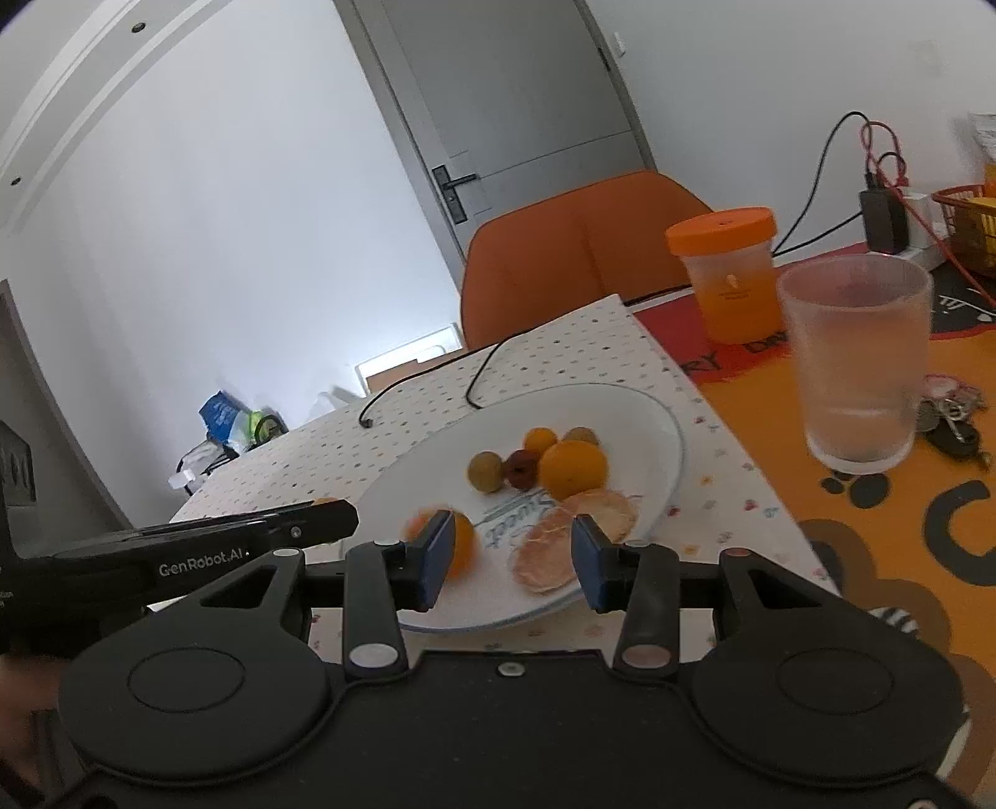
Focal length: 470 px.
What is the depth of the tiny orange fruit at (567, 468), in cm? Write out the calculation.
Actual span ≈ 3.9 cm
Edge pixels: (539, 478), (605, 457)
Span in pixels = √((605 − 539)² + (478 − 457)²) = 69 px
Distance from the camera = focal length × actual span ÷ span in pixels = 470 × 3.9 ÷ 69 = 26.6 cm
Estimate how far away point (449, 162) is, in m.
1.536
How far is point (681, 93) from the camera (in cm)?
104.6
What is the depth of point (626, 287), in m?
0.751
